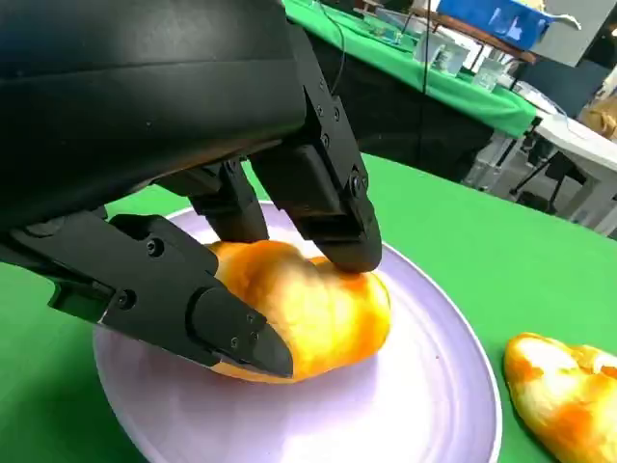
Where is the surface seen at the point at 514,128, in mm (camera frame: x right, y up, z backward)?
(436, 227, -819)

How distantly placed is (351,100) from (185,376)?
28.74 inches

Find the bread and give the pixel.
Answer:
[308,310]

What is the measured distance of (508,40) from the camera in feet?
2.700

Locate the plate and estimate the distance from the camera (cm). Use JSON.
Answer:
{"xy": [424, 387], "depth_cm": 20.2}

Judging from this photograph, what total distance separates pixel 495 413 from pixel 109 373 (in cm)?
17.0

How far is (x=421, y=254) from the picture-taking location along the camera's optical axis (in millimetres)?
326

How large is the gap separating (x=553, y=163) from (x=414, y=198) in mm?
2762

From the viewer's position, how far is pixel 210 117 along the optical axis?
68 millimetres

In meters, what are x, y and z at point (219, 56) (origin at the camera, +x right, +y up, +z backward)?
(-0.017, 0.033, -0.070)

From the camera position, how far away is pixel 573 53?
1.004 m

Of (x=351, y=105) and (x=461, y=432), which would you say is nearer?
(x=461, y=432)

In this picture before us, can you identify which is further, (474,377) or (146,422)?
(474,377)

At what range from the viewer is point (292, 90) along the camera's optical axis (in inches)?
3.44

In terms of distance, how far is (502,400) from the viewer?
22.1 centimetres

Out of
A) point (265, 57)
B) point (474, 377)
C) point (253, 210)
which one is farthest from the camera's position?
point (474, 377)

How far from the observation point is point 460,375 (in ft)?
0.682

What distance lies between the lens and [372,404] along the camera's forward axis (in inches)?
7.23

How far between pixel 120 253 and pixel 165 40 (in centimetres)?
4.4
